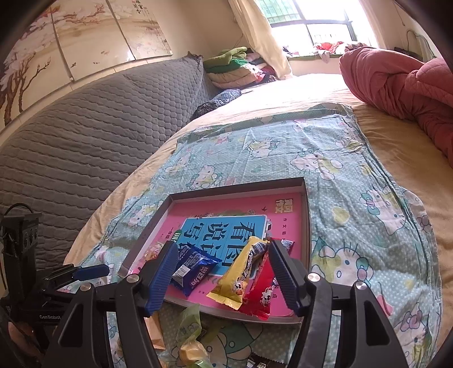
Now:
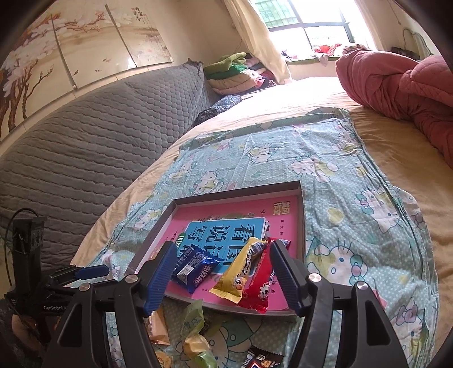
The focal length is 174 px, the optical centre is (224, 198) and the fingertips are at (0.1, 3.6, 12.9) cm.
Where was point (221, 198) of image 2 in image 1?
[220, 194]
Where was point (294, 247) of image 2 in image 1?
[298, 248]
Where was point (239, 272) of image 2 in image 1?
[239, 276]
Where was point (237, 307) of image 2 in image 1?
[236, 312]
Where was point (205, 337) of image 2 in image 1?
[202, 344]
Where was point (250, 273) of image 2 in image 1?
[251, 275]
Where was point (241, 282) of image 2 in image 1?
[241, 287]
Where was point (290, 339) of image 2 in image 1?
[292, 346]
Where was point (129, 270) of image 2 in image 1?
[122, 268]
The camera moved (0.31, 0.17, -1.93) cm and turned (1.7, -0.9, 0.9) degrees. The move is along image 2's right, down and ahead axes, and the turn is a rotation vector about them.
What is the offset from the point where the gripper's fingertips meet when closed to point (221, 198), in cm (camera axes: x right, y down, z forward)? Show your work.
In image 1: (220, 194)
Lens distortion: small
With the camera's turn undone = (220, 194) rotated by (-1.7, 0.9, -0.9) degrees = (223, 199)
Disparity in x = 223 - 221 = 2 px, too small to triangulate
Estimated depth: about 37.0 cm
Right of the camera = (x - centre x) * depth / focal length = (221 - 224) * 37.0 / 174 = -0.6 cm
Down from the camera = (y - centre y) * depth / focal length = (198 - 198) * 37.0 / 174 = 0.0 cm
From the fingertips = (right, down, depth) - fingertips = (-0.6, 0.0, 37.0) - (0.1, 3.6, 12.9) = (-0.7, -3.6, 24.1) cm
Between the fingers? no
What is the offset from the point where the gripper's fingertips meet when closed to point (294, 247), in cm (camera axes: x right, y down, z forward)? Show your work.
In image 1: (298, 248)
Lens distortion: small
With the camera's turn undone = (298, 248) rotated by (-1.7, 0.9, -0.9) degrees = (303, 253)
Disparity in x = 303 - 294 = 9 px, too small to triangulate
Estimated depth: about 22.2 cm
Right of the camera: about 9.8 cm
Down from the camera: about 6.9 cm
From the fingertips = (right, down, depth) - fingertips = (9.8, 6.9, 22.2) - (0.1, 3.6, 12.9) = (9.7, 3.3, 9.3) cm
Between the fingers? no
